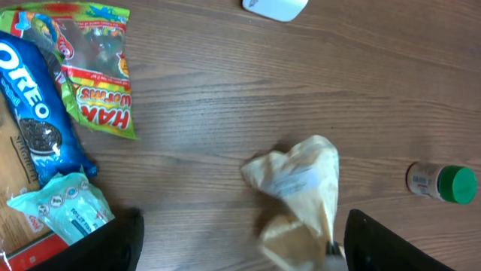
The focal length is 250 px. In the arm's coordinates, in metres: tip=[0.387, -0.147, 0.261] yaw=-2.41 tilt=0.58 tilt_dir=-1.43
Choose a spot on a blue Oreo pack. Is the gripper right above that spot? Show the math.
Blue Oreo pack: pixel (37, 109)
Spot straight below the gripper: (174, 162)
Gap right in the image ~ -0.151 m
Gap up in the image ~ 0.063 m
Image right, in the arm's axes = (cos(yaw), sin(yaw)) = (cos(-2.41), sin(-2.41)) = (-0.744, -0.668)
Image up, in the arm's axes = (-sin(yaw), cos(yaw)) = (0.668, -0.744)
Move = gap right * image right + gap up * image up = -0.151 * (-0.744, -0.668) + 0.063 * (0.668, -0.744) = (0.154, 0.054) m
New position = tip + move = (0.387, -0.147) + (0.154, 0.054) = (0.541, -0.093) m
Distance to move = sqrt(0.154**2 + 0.054**2) = 0.163 m
Lined up (within 0.02 m)? 0.163 >= 0.02, so no
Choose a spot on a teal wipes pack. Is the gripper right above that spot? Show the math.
Teal wipes pack: pixel (69, 205)
Spot straight below the gripper: (174, 162)
Gap right in the image ~ -0.115 m
Gap up in the image ~ -0.041 m
Image right, in the arm's axes = (cos(yaw), sin(yaw)) = (cos(-2.41), sin(-2.41)) = (-0.744, -0.668)
Image up, in the arm's axes = (-sin(yaw), cos(yaw)) = (0.668, -0.744)
Move = gap right * image right + gap up * image up = -0.115 * (-0.744, -0.668) + (-0.041) * (0.668, -0.744) = (0.058, 0.107) m
New position = tip + move = (0.387, -0.147) + (0.058, 0.107) = (0.445, -0.040) m
Distance to move = sqrt(0.058**2 + 0.107**2) = 0.122 m
Lined up (within 0.02 m)? 0.122 >= 0.02, so no
